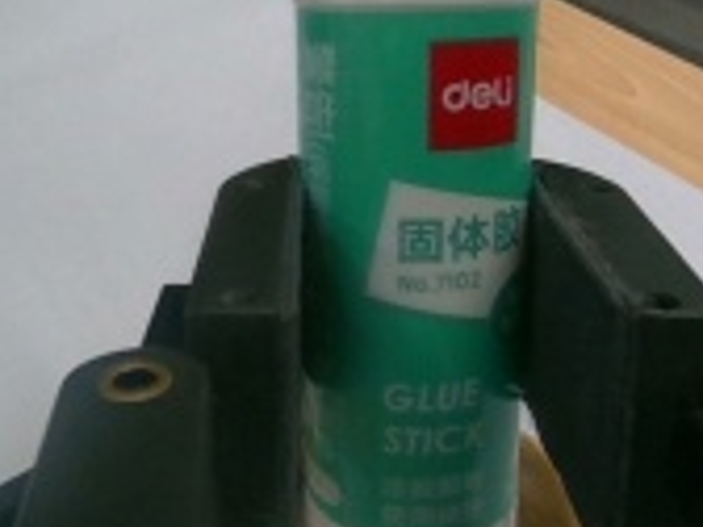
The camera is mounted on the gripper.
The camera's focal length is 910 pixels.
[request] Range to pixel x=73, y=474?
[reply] 0.063 meters
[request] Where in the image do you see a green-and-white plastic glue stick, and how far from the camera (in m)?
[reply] x=416, y=169, 0.091 meters
